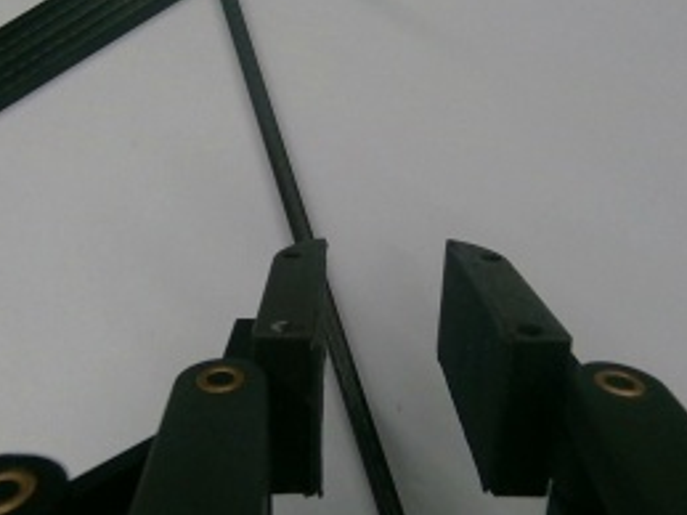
1. The worktop at (627, 96) is how far from the thin black rod at (279, 147)? A rough figure will do.
4 inches
2. Q: distance between the spot at pixel (606, 62) and the spot at pixel (499, 219)? A rough figure will do.
3 inches
3. Find the distance between the spot at pixel (123, 213) and the spot at pixel (664, 46). A rough figure will do.
7 inches
